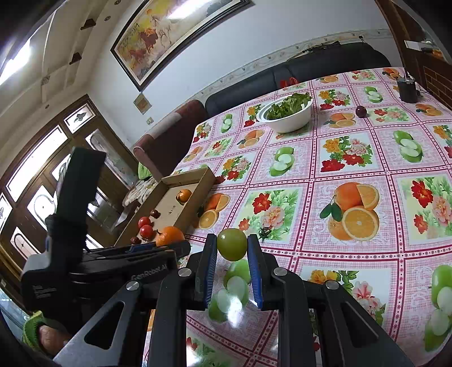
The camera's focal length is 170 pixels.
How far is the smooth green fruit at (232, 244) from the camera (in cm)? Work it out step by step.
True span ~ 2.3 cm
Edge pixels: (232, 228), (232, 261)
Span in pixels = 261 - 228 = 33 px
Depth = focal length * true span / span in pixels = 170 * 2.3 / 33 = 11.8 cm
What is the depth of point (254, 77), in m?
1.337
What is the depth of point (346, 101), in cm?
33.2
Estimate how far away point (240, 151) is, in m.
0.434
